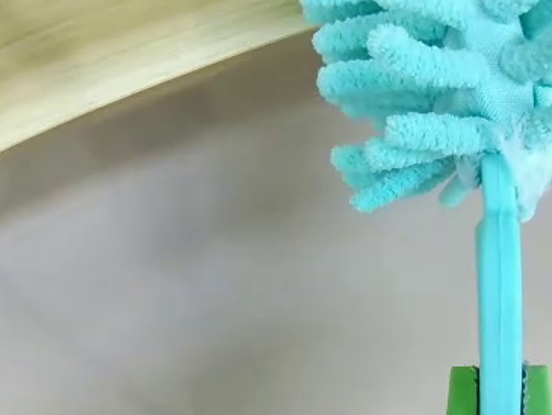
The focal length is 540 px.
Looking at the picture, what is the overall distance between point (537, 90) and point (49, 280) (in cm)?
24.9

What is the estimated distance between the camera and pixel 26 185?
275 millimetres

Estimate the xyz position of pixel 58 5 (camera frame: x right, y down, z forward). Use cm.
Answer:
(-5.2, -5.0, 12.0)

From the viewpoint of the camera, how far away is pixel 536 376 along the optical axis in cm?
12.1

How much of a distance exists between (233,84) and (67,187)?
114 mm

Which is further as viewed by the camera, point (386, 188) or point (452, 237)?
point (452, 237)

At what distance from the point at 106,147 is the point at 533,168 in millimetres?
233

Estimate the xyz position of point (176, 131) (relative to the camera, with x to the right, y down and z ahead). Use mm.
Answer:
(-56, -44, 306)

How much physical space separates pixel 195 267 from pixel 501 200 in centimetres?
21.1

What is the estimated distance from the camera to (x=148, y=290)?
0.288 metres

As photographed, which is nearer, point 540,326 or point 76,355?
point 76,355

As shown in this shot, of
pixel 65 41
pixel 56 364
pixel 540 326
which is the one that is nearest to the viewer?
pixel 65 41

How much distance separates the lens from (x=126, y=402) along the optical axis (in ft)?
0.904

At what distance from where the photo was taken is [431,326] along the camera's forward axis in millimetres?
343

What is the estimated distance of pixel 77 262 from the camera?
0.912 ft

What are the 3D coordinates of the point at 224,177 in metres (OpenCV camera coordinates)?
(-0.029, -0.017, 0.311)

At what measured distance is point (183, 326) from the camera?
0.958ft

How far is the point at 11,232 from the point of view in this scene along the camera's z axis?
10.57 inches

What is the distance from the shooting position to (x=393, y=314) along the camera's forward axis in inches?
13.19

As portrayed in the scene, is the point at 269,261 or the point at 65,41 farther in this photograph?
the point at 269,261

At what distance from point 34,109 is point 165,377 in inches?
8.05

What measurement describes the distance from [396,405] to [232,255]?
0.473 ft

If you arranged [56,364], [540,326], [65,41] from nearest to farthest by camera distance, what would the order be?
1. [65,41]
2. [56,364]
3. [540,326]
